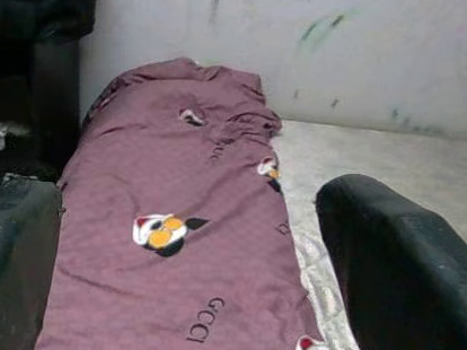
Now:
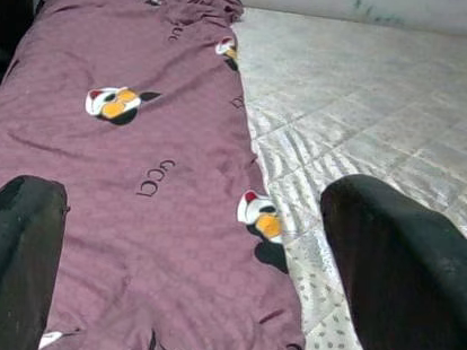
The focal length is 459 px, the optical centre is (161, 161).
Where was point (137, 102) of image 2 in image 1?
[183, 230]
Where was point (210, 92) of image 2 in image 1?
[255, 217]
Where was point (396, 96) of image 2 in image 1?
[447, 216]
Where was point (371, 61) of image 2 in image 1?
[415, 176]
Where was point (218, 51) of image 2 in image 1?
[260, 171]
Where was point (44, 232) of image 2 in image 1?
on the gripper
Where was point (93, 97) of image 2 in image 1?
[139, 225]
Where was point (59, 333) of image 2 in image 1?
out of view
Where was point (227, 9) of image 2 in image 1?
[266, 126]
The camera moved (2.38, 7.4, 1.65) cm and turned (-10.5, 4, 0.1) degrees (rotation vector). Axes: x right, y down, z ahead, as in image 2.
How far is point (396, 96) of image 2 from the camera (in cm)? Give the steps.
Same point in image 1: (447, 216)
Lens distortion: small
With the camera's turn undone = (447, 216) rotated by (10.5, -4, -0.1) degrees = (403, 131)
Shift in y = 131 - 96 = 35 px
Pixels from centre = 131 - 161 = -30 px
Depth = (focal length * move down - pixels from centre * move ahead) / shift = (459 * 7.4 - (-30) * 1.65) / 35 = (3396.6 - (-49.5)) / 35 = 3446.1 / 35 = 98.5 cm
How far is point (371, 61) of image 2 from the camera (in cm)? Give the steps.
Same point in image 1: (415, 176)
Lens distortion: small
With the camera's turn undone = (415, 176) rotated by (10.5, -4, -0.1) degrees = (377, 92)
Shift in y = 92 - 61 = 31 px
Pixels from centre = 92 - 161 = -69 px
Depth = (focal length * move down - pixels from centre * move ahead) / shift = (459 * 7.4 - (-69) * 1.65) / 31 = (3396.6 - (-113.85)) / 31 = 3510.45 / 31 = 113.2 cm
